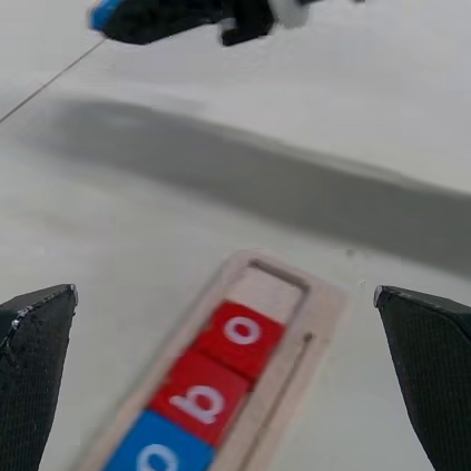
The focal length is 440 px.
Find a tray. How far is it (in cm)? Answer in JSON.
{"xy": [321, 335], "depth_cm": 20.1}
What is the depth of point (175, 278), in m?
0.220
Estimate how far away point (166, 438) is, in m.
0.165
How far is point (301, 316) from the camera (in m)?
0.206
